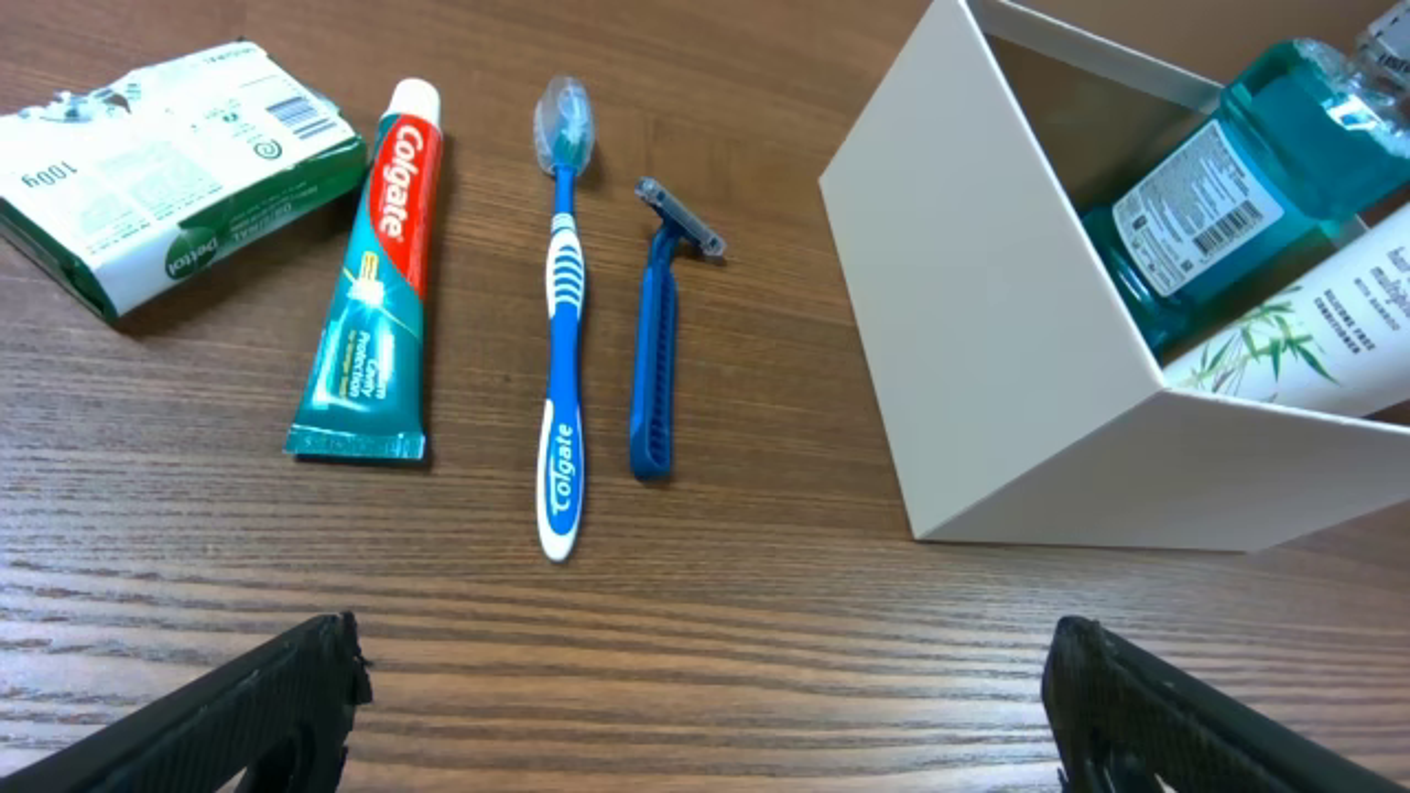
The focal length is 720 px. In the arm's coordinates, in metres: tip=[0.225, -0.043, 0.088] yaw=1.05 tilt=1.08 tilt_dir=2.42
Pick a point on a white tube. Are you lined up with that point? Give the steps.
White tube: pixel (1314, 351)
Where the gripper would land if lowered straight down: (555, 752)
Error right in the picture ~ 0.236 m
Error up in the picture ~ 0.130 m
Picture right, in the arm's axes = (cos(yaw), sin(yaw)) = (cos(1.05), sin(1.05)) = (0.498, 0.867)
Picture up, in the arm's axes = (-sin(yaw), cos(yaw)) = (-0.867, 0.498)
Move = error right * picture right + error up * picture up = 0.236 * (0.498, 0.867) + 0.130 * (-0.867, 0.498) = (0.005, 0.269) m
New position = tip + move = (0.225, -0.043) + (0.005, 0.269) = (0.230, 0.226) m
Length of the move = sqrt(0.005**2 + 0.269**2) = 0.269 m
Lined up (within 0.02 m)? 0.269 >= 0.02, so no
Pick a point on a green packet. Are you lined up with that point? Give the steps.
Green packet: pixel (168, 164)
Where the gripper would land if lowered straight down: (555, 752)
Error right in the picture ~ -0.126 m
Error up in the picture ~ 0.132 m
Picture right, in the arm's axes = (cos(yaw), sin(yaw)) = (cos(1.05), sin(1.05)) = (0.498, 0.867)
Picture up, in the arm's axes = (-sin(yaw), cos(yaw)) = (-0.867, 0.498)
Move = error right * picture right + error up * picture up = -0.126 * (0.498, 0.867) + 0.132 * (-0.867, 0.498) = (-0.177, -0.044) m
New position = tip + move = (0.225, -0.043) + (-0.177, -0.044) = (0.048, -0.087) m
Length of the move = sqrt((-0.177)**2 + (-0.044)**2) = 0.182 m
Lined up (within 0.02 m)? 0.182 >= 0.02, so no
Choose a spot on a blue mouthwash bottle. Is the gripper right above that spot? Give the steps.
Blue mouthwash bottle: pixel (1294, 157)
Where the gripper would land if lowered straight down: (555, 752)
Error right in the picture ~ 0.243 m
Error up in the picture ~ 0.211 m
Picture right, in the arm's axes = (cos(yaw), sin(yaw)) = (cos(1.05), sin(1.05)) = (0.498, 0.867)
Picture up, in the arm's axes = (-sin(yaw), cos(yaw)) = (-0.867, 0.498)
Move = error right * picture right + error up * picture up = 0.243 * (0.498, 0.867) + 0.211 * (-0.867, 0.498) = (-0.062, 0.316) m
New position = tip + move = (0.225, -0.043) + (-0.062, 0.316) = (0.163, 0.273) m
Length of the move = sqrt((-0.062)**2 + 0.316**2) = 0.322 m
Lined up (within 0.02 m)? 0.322 >= 0.02, so no
